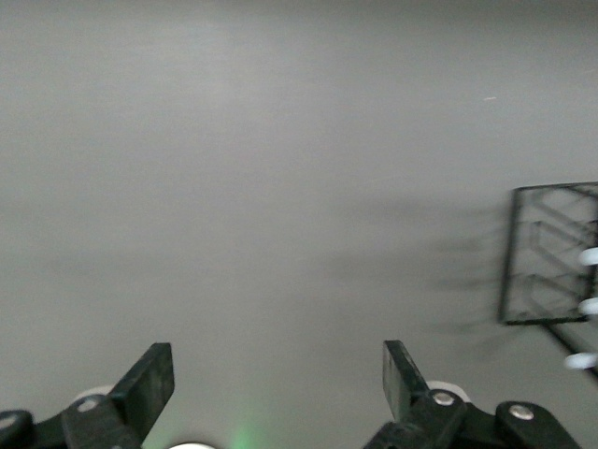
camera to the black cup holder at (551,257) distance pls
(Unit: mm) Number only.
559
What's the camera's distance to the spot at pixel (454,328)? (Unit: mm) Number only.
602
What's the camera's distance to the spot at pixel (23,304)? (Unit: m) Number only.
0.626
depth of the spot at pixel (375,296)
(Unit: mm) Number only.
591
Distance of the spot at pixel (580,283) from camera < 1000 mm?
yes
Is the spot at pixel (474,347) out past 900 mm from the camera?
no
